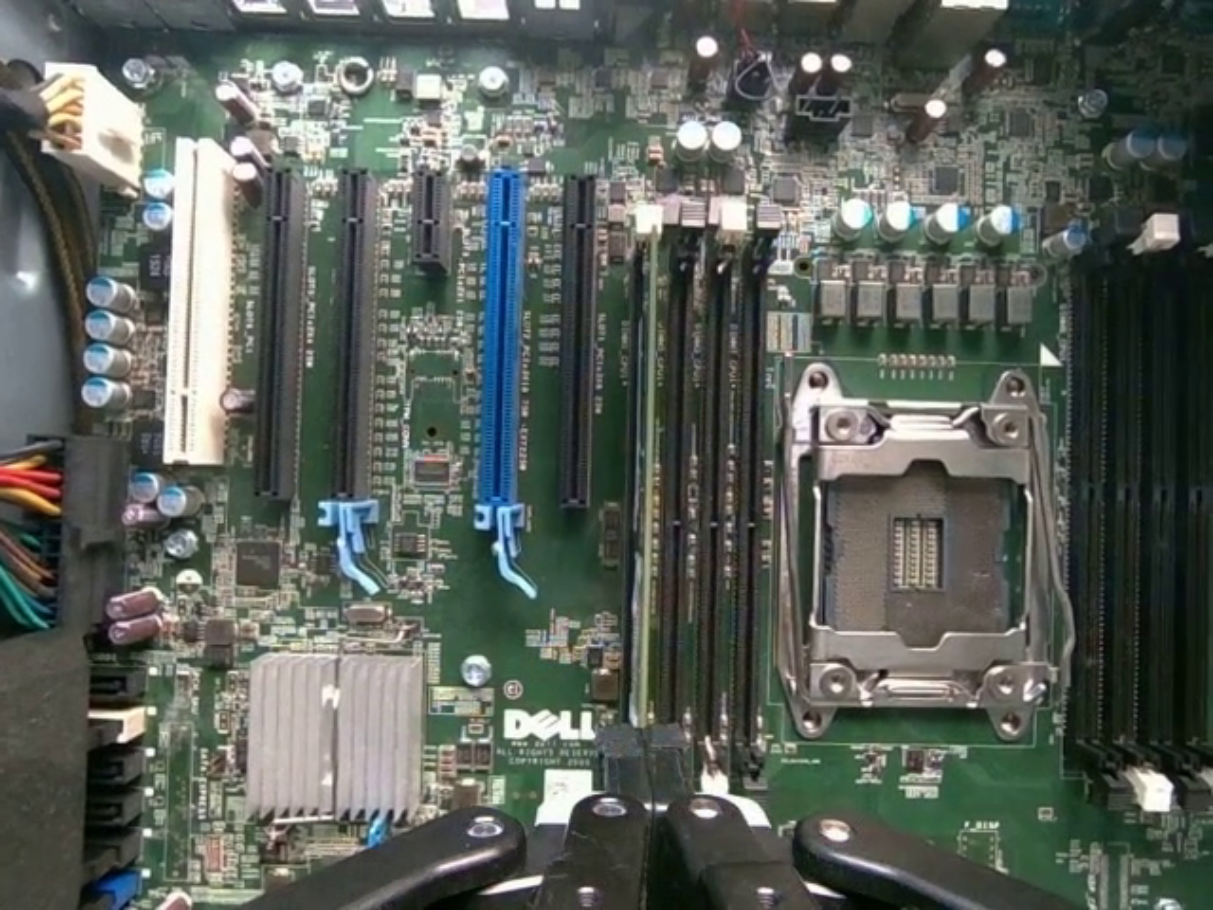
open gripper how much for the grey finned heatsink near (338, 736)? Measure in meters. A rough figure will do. about 0.05 meters
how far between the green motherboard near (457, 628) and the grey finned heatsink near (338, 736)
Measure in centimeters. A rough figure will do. about 4 centimeters
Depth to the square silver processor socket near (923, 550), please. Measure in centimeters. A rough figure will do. about 21 centimeters
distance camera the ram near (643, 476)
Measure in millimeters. about 193 millimeters
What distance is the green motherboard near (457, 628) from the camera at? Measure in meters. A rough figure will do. about 0.21 meters
